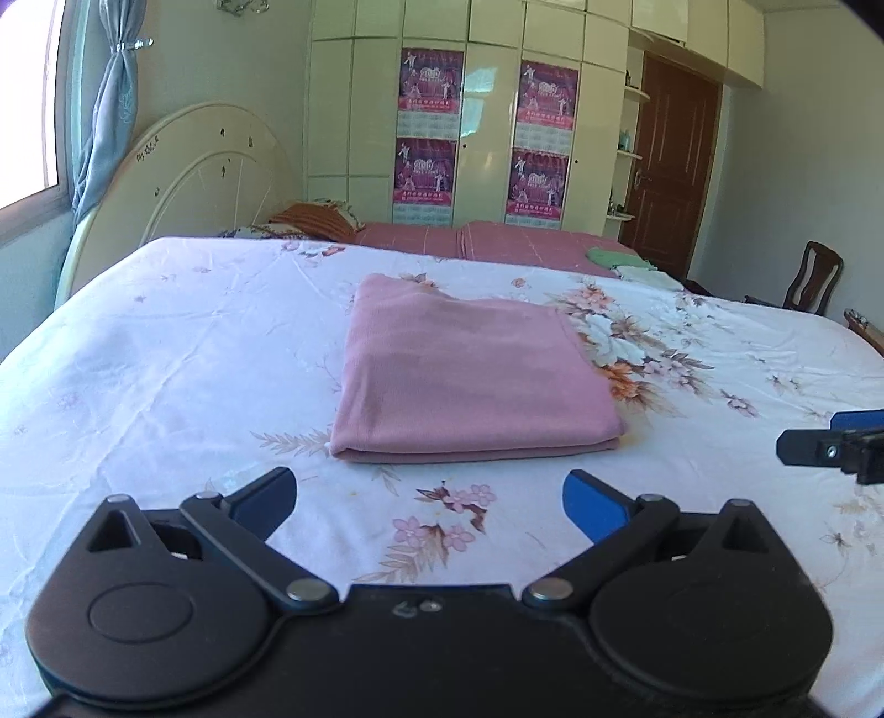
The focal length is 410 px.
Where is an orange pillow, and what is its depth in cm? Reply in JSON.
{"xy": [317, 220], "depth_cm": 173.5}
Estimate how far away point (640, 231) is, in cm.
304.3
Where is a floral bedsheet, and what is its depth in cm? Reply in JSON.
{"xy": [191, 370], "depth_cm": 38.8}
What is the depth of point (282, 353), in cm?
43.8
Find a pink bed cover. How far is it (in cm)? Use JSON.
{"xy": [498, 243], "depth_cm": 180.2}
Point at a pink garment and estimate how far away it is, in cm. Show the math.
Pixel: (446, 377)
Edges: (344, 364), (615, 407)
Span in pixels = sqrt((615 - 344)**2 + (407 - 364)**2) = 274 px
Real span ~ 25.3 cm
Distance from the camera = focal length * real span / span in pixels = 410 * 25.3 / 274 = 37.9 cm
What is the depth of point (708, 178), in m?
2.73
